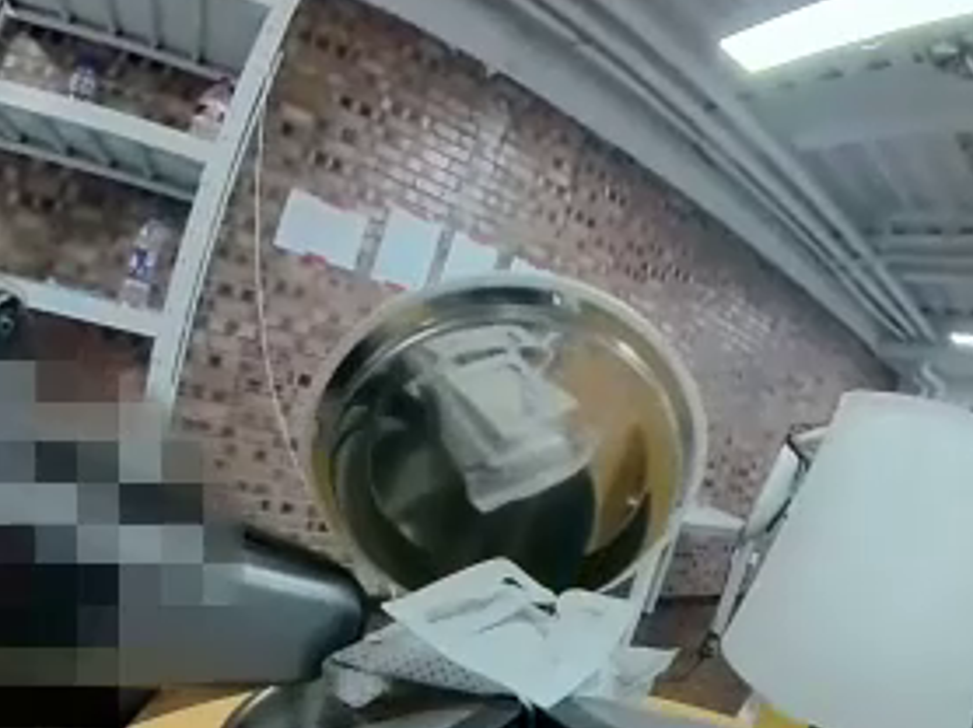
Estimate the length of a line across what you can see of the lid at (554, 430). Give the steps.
Actual span ≈ 12.8 cm
Endpoints: (312, 435), (701, 428)
Span in the image = √((701 − 312)² + (435 − 428)²) = 389 px
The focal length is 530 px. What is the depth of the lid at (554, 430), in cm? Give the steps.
Distance = focal length × actual span ÷ span in the image = 530 × 12.8 ÷ 389 = 17.4 cm
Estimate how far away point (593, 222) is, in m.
2.440
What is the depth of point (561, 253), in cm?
239.3
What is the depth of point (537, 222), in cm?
228.3
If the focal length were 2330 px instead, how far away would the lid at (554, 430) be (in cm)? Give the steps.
Distance = focal length × actual span ÷ span in the image = 2330 × 12.8 ÷ 389 = 76.7 cm
